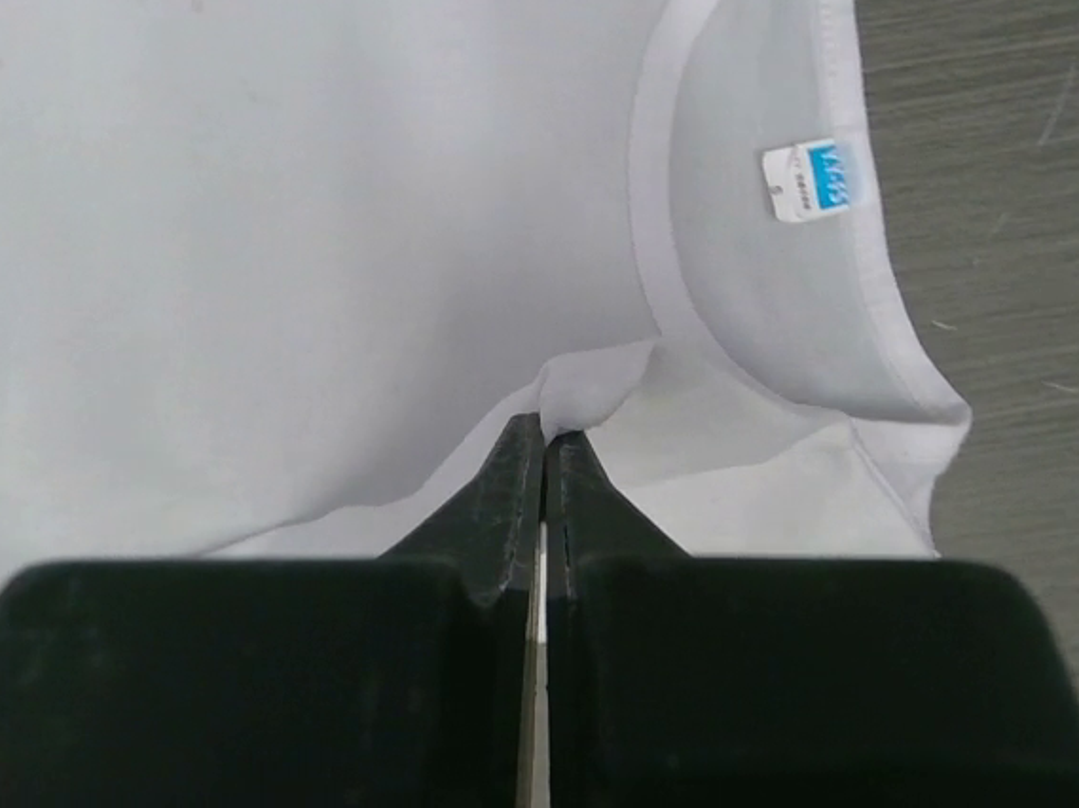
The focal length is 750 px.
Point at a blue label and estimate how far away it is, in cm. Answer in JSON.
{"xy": [823, 158], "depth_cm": 24.7}
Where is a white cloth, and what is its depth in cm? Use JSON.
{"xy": [317, 171], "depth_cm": 24.7}
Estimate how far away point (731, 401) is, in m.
0.239
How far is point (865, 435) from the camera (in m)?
0.247
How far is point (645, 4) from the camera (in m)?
0.242
